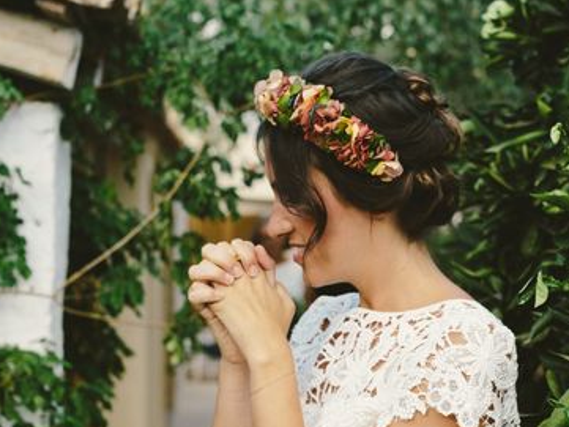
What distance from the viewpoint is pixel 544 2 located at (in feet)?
11.0

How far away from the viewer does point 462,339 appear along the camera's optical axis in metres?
2.03

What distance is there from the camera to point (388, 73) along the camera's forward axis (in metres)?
2.17

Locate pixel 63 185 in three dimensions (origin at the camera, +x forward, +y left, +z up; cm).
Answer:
(399, 70, 9)

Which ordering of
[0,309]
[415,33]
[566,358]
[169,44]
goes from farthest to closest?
[415,33], [169,44], [0,309], [566,358]

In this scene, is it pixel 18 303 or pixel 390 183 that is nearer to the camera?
pixel 390 183

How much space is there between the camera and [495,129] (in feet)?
11.3

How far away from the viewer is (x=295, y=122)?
212cm

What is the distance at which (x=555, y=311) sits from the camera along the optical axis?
2.59 metres

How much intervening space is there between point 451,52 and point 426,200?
710 cm

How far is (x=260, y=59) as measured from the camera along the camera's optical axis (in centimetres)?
442

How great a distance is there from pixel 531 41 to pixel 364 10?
18.9ft

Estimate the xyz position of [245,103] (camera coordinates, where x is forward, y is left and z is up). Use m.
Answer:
(4.41, 0.14, 0.39)

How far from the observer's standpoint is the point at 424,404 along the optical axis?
1952 millimetres

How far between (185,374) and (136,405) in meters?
13.1

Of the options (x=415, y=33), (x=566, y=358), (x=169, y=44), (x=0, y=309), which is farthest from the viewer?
(x=415, y=33)

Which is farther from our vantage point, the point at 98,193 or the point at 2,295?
the point at 98,193

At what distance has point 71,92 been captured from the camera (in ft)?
12.9

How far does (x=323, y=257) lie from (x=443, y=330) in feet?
0.87

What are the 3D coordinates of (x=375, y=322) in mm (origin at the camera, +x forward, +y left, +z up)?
(2212, -165, -196)

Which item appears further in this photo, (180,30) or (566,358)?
(180,30)

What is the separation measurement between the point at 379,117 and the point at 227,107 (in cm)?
238

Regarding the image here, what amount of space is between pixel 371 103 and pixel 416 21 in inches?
269
